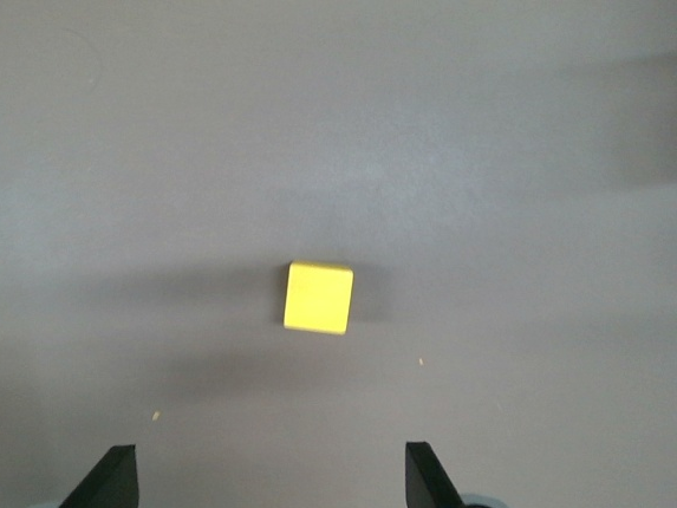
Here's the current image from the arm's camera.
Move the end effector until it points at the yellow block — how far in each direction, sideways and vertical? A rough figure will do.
3 cm to the right; 3 cm up
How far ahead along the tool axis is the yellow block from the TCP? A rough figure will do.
20 cm
